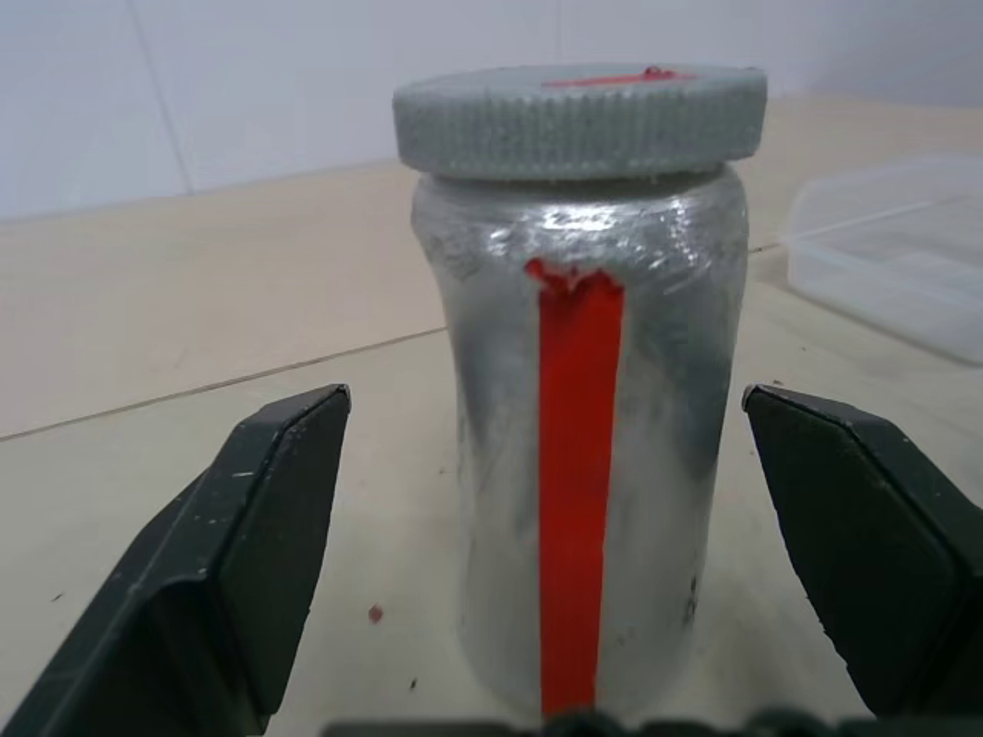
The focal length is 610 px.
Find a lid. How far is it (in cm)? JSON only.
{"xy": [579, 117], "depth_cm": 6.1}
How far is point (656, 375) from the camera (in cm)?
7.3
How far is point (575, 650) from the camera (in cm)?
8.9
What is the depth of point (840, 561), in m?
0.076
